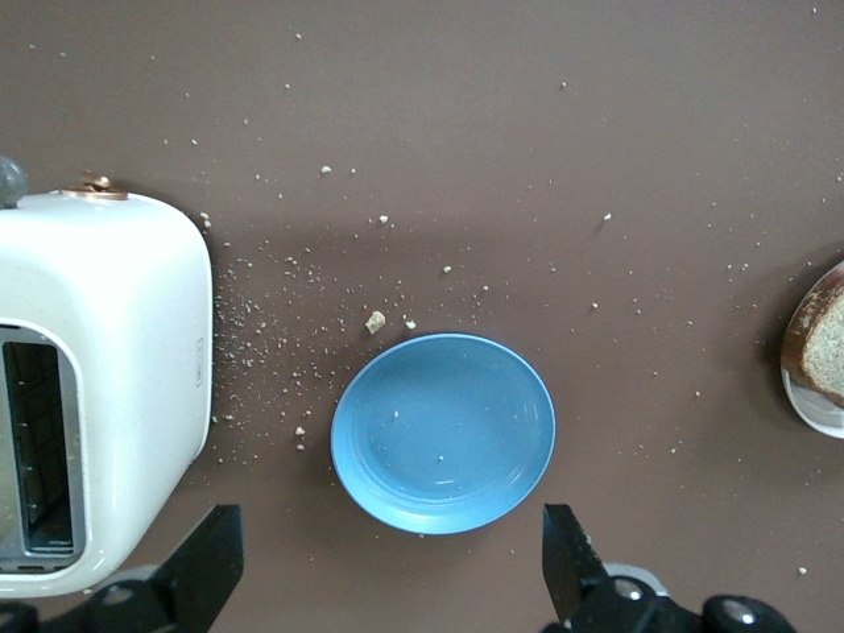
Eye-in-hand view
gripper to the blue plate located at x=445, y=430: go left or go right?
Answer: The answer is right.
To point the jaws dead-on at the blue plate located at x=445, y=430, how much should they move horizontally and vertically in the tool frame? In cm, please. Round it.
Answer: It's 3 cm right and 6 cm down in the gripper's frame.
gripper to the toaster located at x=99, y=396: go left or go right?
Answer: The answer is left.
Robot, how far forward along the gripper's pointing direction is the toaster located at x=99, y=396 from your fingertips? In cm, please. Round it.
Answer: 10 cm forward.
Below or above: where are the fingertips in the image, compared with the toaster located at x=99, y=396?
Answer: In the image, the fingertips are below the toaster located at x=99, y=396.
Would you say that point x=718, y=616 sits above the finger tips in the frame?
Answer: No.
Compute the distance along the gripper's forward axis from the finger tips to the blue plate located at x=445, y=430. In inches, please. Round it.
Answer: Approx. 12 in.
